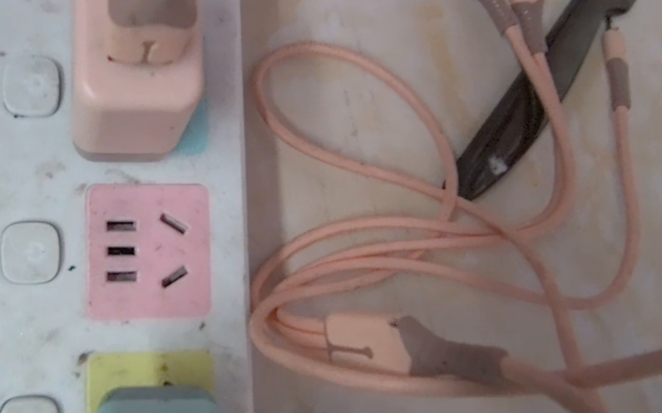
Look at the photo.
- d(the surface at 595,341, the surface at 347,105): 0.121 m.
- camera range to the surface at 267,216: 0.190 m.
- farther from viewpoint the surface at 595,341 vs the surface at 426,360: The surface at 595,341.
